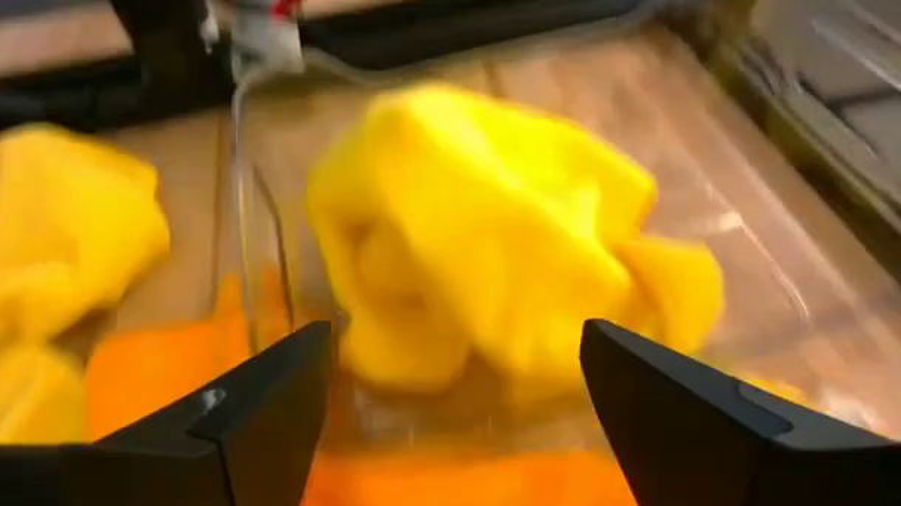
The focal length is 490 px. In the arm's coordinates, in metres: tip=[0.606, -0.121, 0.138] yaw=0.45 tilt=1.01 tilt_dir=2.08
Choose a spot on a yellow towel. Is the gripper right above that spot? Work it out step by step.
Yellow towel: at (480, 207)
Spot straight below the gripper: (472, 464)
Gap right in the image ≈ 0.006 m
Gap up in the image ≈ 0.055 m
Image right, in the arm's axes = (cos(yaw), sin(yaw)) = (cos(0.45), sin(0.45)) = (0.900, 0.435)
Image up, in the arm's axes = (-sin(yaw), cos(yaw)) = (-0.435, 0.900)
Move = gap right × image right + gap up × image up = 0.006 × (0.900, 0.435) + 0.055 × (-0.435, 0.900) = (-0.019, 0.052) m
New position = tip + move = (0.606, -0.121) + (-0.019, 0.052) = (0.587, -0.069) m
Length of the move = √((-0.019)² + 0.052²) = 0.055 m
Lined up (within 0.02 m)? 0.055 ≥ 0.02, so no
